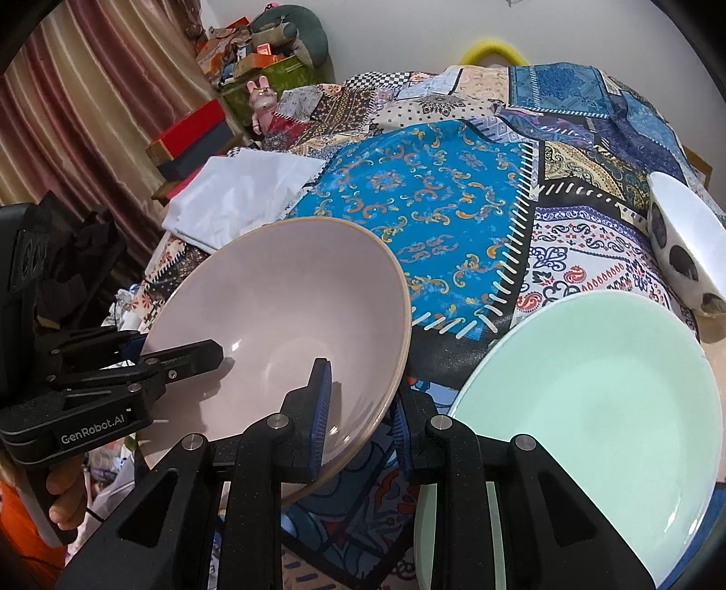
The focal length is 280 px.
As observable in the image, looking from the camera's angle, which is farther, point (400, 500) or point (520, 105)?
point (520, 105)

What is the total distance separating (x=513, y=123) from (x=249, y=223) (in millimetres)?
505

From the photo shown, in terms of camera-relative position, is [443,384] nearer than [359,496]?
No

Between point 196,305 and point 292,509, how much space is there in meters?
0.138

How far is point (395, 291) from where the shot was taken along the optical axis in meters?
0.117

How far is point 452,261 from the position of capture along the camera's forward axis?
0.598 ft

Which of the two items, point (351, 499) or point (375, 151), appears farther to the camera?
point (375, 151)

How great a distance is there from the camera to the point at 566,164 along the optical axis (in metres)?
0.190

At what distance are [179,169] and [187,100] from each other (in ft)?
2.784

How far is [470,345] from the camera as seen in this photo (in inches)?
5.72

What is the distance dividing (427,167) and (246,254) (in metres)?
0.189

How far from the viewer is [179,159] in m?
0.687

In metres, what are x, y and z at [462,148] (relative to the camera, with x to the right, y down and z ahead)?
(0.117, -0.166, 0.257)

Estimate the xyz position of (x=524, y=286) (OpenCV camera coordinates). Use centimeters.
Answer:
(10.4, -0.9, 15.1)

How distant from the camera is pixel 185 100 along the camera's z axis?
1037 mm

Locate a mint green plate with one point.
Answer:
(599, 409)

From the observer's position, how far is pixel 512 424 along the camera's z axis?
0.100m

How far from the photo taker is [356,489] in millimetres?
119
